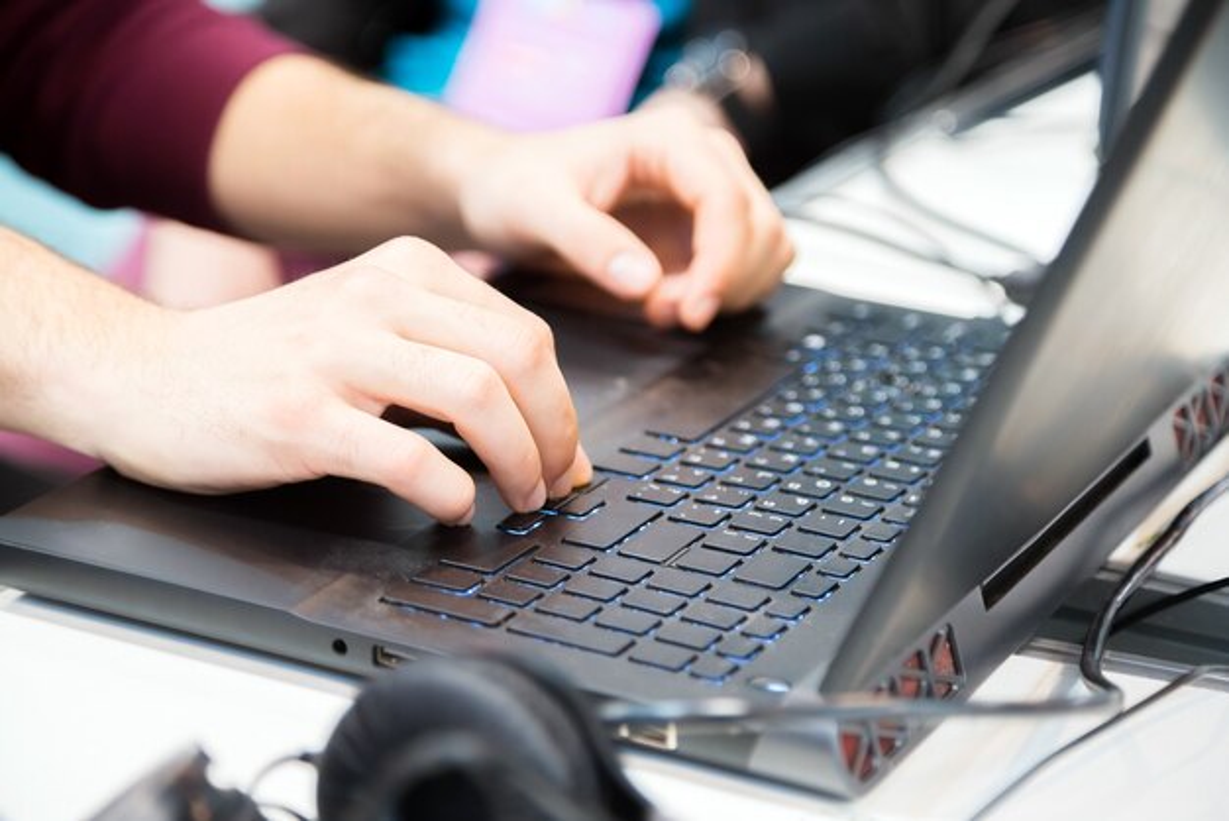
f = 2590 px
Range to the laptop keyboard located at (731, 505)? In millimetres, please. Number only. 824
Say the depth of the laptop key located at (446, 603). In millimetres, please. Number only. 761
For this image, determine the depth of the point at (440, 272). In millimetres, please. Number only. 845
